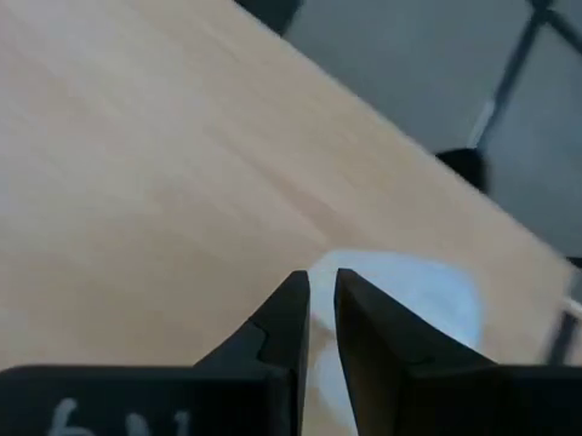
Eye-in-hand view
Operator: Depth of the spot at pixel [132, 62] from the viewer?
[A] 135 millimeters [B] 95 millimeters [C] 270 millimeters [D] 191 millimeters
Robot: A
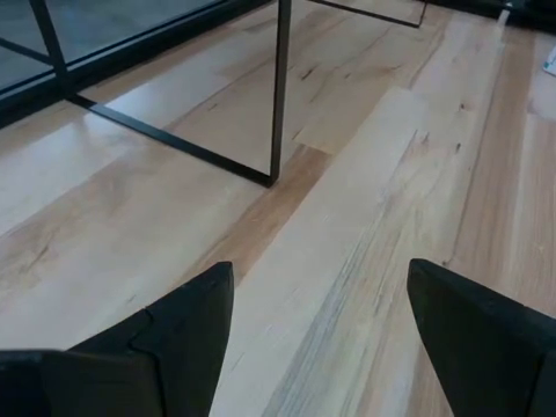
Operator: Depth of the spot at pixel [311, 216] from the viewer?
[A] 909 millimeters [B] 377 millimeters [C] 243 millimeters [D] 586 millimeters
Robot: C
